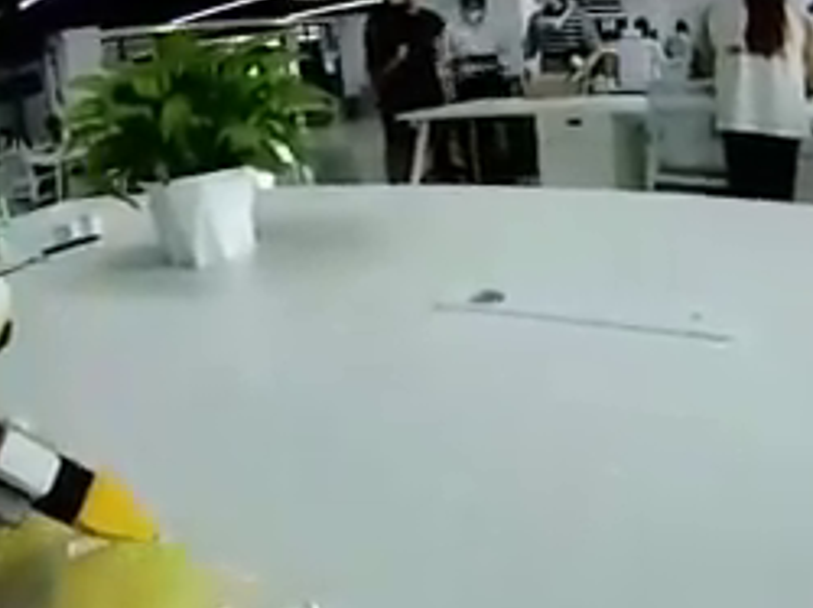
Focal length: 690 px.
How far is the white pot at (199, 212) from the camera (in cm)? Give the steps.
Physical size ≈ 13.7 cm
Edge pixels: (157, 230), (253, 211)
Size in pixels = √((253 − 157)² + (230 − 211)²) = 98 px
Depth = focal length × physical size / size in pixels = 690 × 13.7 / 98 = 96.5 cm
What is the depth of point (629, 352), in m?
0.513
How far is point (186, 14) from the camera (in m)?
5.849
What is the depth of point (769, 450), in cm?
36.1
